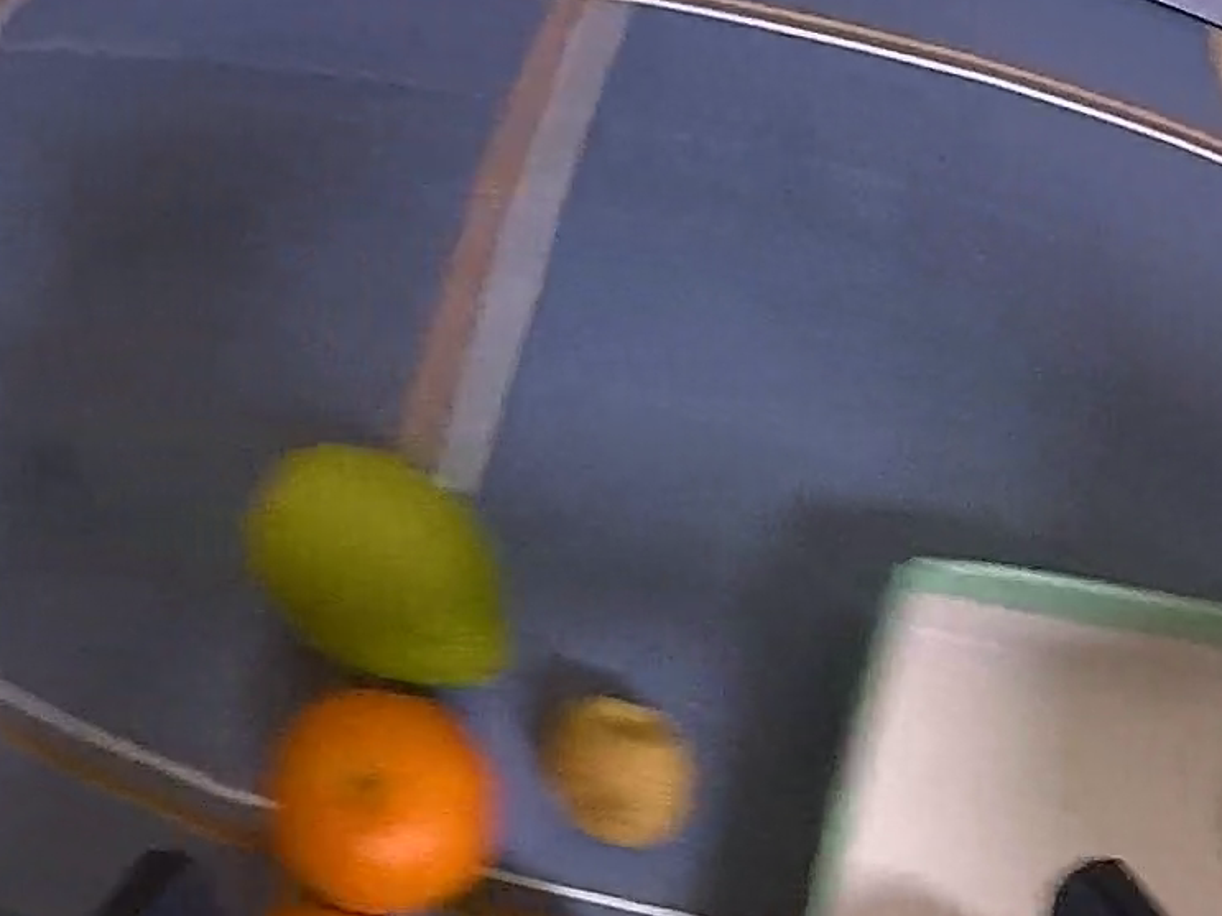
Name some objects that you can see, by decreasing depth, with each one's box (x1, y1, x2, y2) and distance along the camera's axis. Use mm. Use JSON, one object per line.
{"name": "green lemon", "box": [245, 444, 508, 687], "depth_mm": 162}
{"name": "orange fruit", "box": [270, 687, 497, 914], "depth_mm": 152}

